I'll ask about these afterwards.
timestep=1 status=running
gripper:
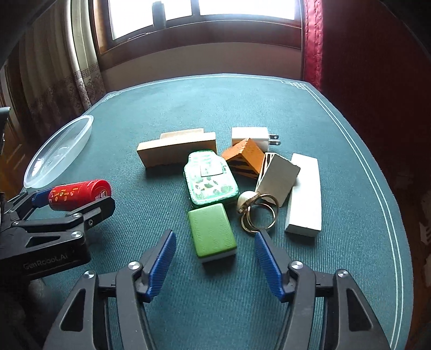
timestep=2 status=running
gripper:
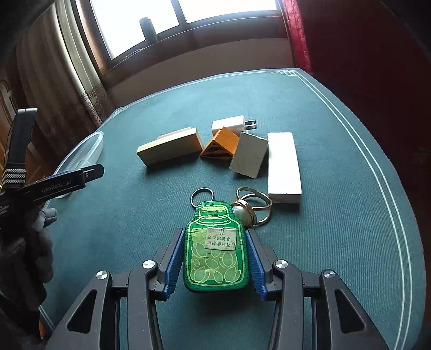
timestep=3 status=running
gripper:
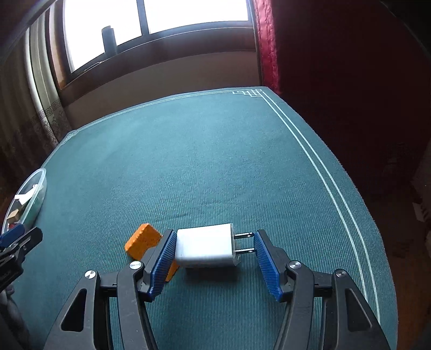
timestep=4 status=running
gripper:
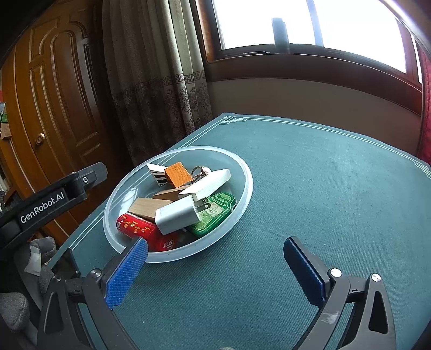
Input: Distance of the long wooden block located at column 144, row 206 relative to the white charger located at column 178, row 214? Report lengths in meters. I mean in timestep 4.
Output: 0.084 meters.
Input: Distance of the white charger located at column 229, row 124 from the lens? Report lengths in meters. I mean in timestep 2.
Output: 0.201 meters.
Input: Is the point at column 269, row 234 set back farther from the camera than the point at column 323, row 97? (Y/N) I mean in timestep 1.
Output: N.
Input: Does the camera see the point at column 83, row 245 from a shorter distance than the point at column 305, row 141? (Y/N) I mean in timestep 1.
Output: Y.
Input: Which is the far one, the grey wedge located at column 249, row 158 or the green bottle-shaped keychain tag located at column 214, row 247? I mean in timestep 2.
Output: The grey wedge.
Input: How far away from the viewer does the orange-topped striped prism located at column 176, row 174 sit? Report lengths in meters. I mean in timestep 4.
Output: 0.249 meters.
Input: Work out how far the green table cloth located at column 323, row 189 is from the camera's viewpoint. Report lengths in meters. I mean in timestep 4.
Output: 0.213 meters.
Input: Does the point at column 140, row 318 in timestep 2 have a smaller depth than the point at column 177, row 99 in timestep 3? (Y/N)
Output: Y.
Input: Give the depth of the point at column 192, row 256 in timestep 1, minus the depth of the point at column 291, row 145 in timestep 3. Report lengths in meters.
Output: -0.091 meters.
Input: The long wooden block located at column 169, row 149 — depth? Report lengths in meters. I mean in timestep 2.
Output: 0.211 meters.
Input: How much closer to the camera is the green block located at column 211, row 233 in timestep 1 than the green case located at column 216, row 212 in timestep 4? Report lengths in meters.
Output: 0.062 meters.
